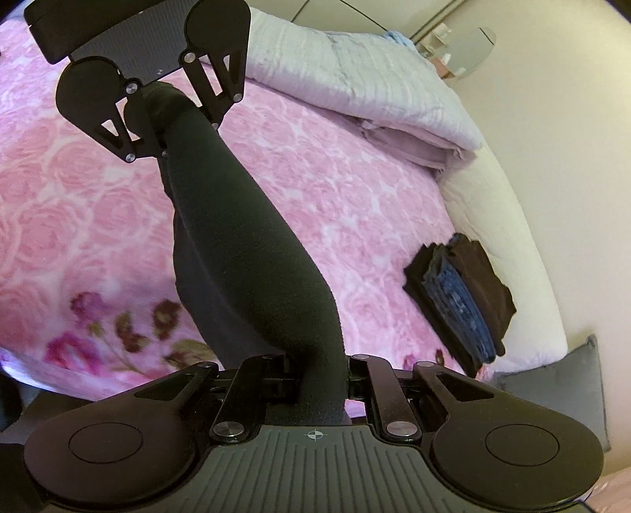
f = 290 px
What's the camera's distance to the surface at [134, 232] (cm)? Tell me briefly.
It's 39.0 cm away.
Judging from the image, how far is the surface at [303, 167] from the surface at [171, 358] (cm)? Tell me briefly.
54.9 cm or so.
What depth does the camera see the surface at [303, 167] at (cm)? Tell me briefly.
I'd estimate 71.0 cm.
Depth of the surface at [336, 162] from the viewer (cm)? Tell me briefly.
Estimated at 80.5 cm.
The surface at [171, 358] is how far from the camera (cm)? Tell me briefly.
Roughly 34.9 cm from the viewpoint.
